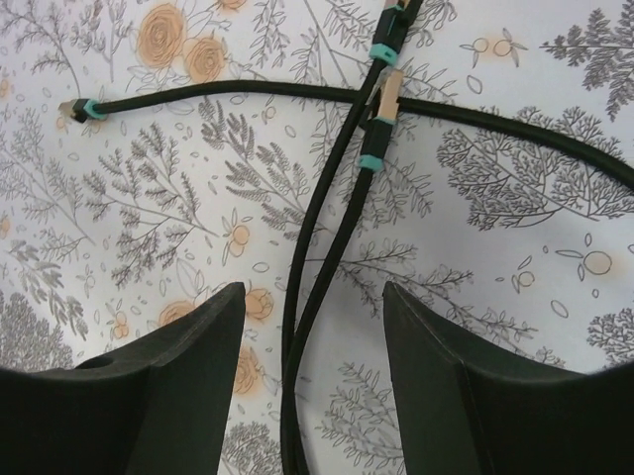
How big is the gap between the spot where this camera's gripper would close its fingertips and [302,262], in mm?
46

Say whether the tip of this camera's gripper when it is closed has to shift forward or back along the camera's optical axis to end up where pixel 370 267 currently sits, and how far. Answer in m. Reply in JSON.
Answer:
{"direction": "forward", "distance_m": 0.035}

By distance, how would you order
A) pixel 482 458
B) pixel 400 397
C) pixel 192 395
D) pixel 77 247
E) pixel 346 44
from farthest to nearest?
pixel 77 247 → pixel 346 44 → pixel 400 397 → pixel 192 395 → pixel 482 458

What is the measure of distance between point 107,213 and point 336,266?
0.17 metres

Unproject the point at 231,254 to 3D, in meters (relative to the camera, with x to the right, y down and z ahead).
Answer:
(-0.048, 0.007, 0.216)

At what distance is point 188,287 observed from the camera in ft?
0.75

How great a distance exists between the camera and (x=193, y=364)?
0.09 meters

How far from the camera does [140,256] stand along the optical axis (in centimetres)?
24.4

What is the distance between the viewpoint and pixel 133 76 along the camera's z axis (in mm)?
247

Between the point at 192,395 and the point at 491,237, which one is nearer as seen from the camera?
the point at 192,395

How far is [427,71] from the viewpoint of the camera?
174 millimetres

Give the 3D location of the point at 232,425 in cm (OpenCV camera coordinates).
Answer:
(-4.7, 10.2, 21.6)

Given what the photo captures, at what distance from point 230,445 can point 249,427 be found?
0.70 inches

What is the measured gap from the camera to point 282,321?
0.667 ft

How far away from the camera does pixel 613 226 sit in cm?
14.7

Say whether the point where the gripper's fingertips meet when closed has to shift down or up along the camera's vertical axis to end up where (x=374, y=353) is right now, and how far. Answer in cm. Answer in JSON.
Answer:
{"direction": "down", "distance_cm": 3.4}

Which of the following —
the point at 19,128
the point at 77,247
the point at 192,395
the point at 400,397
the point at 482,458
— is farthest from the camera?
the point at 19,128

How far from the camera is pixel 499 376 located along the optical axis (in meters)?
0.06

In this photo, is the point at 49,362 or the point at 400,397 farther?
the point at 49,362

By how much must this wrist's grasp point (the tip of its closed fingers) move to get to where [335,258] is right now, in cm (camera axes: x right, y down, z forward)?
(1.0, -1.1, 3.4)

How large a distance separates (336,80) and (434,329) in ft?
0.46

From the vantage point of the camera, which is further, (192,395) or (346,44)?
(346,44)

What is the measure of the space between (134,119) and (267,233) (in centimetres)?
12.3

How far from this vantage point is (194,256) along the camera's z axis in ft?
0.74

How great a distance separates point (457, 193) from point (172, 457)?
0.14 m

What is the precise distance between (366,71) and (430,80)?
3.1 centimetres

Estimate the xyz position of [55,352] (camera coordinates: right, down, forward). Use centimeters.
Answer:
(-18.8, 8.0, 27.7)
